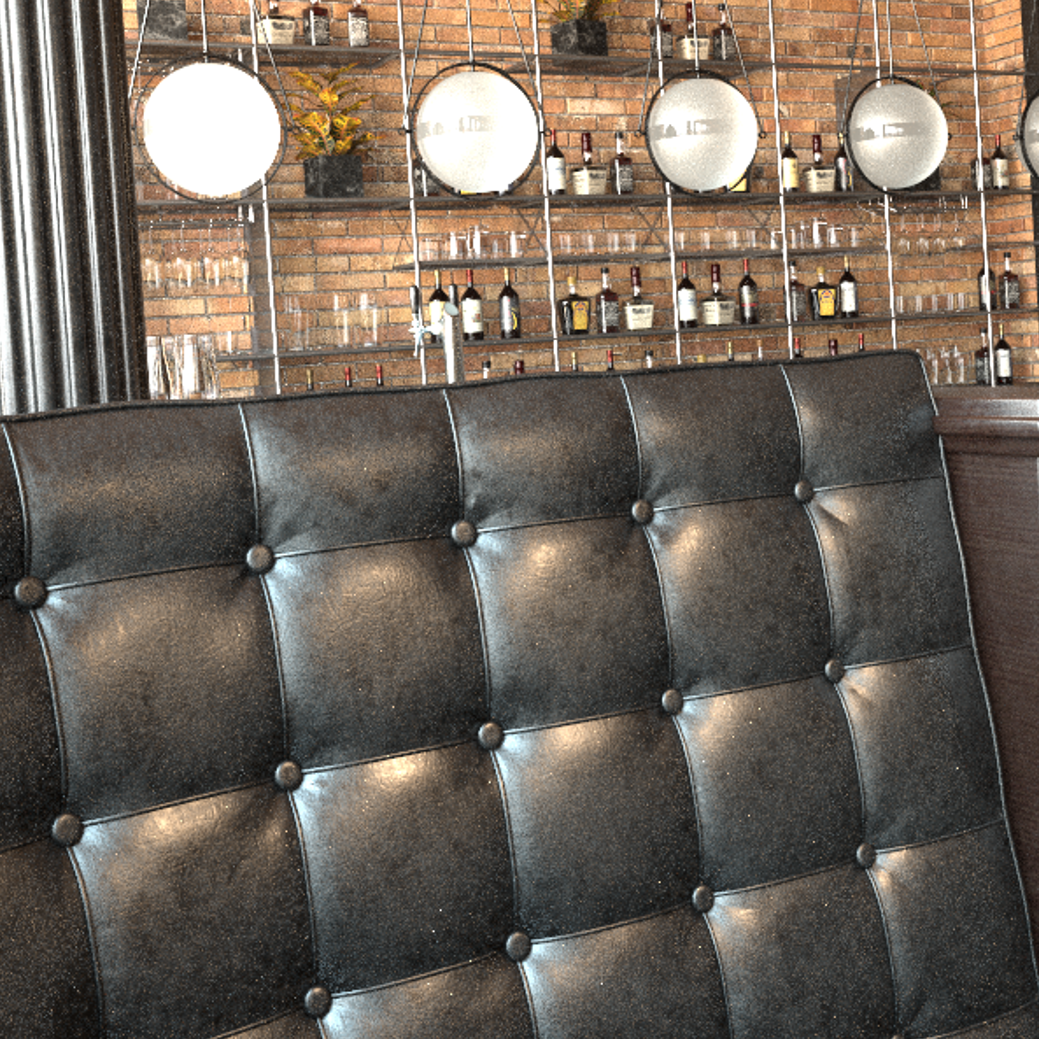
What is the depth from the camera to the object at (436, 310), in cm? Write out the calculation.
Edge pixels: (436, 269), (438, 342)
Actual span across the view ≈ 28.9 cm
Span in pixels = √((438 - 436)² + (342 - 269)²) = 73 px
Focal length ≈ 1550 px
Distance from the camera = focal length × actual span / span in pixels = 1550 × 28.9 / 73 = 613.6 cm
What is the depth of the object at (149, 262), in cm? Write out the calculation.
Edge pixels: (147, 226), (151, 293)
Actual span across the view ≈ 24.9 cm
Span in pixels = √((151 - 147)² + (293 - 226)²) = 67 px
Distance from the camera = focal length × actual span / span in pixels = 1550 × 24.9 / 67 = 576.0 cm
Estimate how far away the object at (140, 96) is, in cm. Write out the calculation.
Edge pixels: (154, 66), (134, 130)
Actual span across the view ≈ 24.1 cm
Span in pixels = √((154 - 134)² + (130 - 66)²) = 67 px
Distance from the camera = focal length × actual span / span in pixels = 1550 × 24.1 / 67 = 557.5 cm
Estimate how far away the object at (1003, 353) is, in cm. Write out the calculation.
Edge pixels: (1003, 328), (1006, 385)
Actual span across the view ≈ 27.9 cm
Span in pixels = √((1006 - 1003)² + (385 - 328)²) = 57 px
Distance from the camera = focal length × actual span / span in pixels = 1550 × 27.9 / 57 = 758.7 cm
